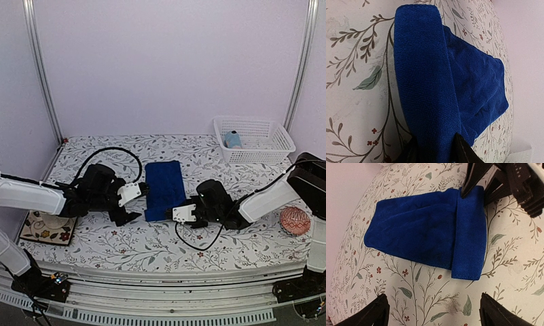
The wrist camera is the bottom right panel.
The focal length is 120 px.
What distance is the point at (401, 308) from the camera at?
A. 37.4 centimetres B. 18.7 centimetres C. 9.3 centimetres D. 4.6 centimetres
=> B
Let me know the depth of the point at (367, 304).
A. 32.4 centimetres B. 15.8 centimetres C. 22.7 centimetres D. 11.1 centimetres
=> C
How much is the distance from the point at (508, 264) to the point at (375, 246)?
A. 14.0 centimetres B. 51.5 centimetres C. 7.3 centimetres D. 26.8 centimetres
=> D
